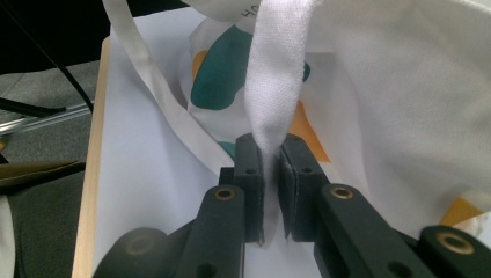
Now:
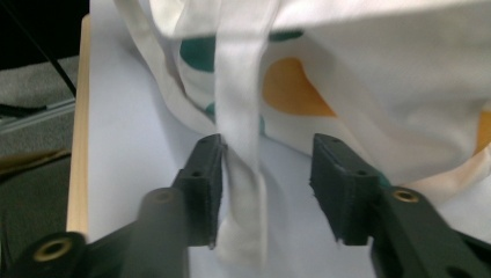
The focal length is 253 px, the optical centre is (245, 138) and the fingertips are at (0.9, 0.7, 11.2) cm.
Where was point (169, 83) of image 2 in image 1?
[177, 109]
